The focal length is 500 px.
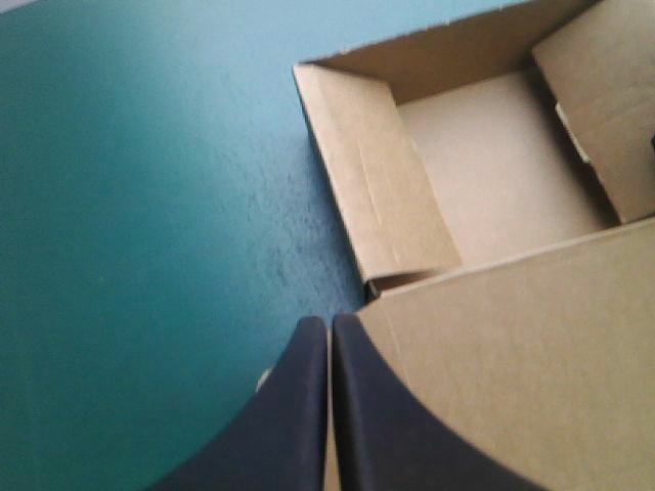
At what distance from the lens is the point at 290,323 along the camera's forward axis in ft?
1.379

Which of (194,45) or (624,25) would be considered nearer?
(624,25)

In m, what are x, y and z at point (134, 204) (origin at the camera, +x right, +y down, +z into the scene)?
(-0.172, -0.015, 0.463)

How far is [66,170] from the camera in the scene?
478 millimetres

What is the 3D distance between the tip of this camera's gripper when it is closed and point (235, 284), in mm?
323

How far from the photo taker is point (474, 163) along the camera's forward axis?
45.5 cm

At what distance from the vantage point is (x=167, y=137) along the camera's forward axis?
0.485 meters

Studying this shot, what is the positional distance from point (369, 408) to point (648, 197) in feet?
1.203

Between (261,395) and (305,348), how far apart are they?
17mm

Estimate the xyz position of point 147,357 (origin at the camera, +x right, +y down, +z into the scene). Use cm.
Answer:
(-14.3, 11.2, 41.6)

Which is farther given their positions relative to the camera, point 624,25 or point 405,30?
point 405,30

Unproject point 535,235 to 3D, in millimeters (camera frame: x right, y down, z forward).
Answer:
(179, 13, 430)

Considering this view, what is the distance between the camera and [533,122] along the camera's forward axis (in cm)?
46.5

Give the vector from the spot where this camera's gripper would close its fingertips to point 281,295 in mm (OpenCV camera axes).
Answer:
(-37, 32, 308)

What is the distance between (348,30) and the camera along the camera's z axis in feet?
1.693

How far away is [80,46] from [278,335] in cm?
36.3

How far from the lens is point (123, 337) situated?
1.387 ft

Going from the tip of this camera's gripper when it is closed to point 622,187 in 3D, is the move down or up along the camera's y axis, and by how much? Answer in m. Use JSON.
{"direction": "up", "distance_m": 0.056}

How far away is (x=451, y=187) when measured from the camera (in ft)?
1.471

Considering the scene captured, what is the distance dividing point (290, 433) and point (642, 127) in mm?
379

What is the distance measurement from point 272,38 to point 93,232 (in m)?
0.257

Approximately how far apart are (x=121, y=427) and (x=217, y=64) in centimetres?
34.0

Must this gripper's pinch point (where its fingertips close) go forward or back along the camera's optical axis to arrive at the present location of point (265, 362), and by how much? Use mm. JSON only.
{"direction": "forward", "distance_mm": 290}

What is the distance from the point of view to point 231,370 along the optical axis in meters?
0.410
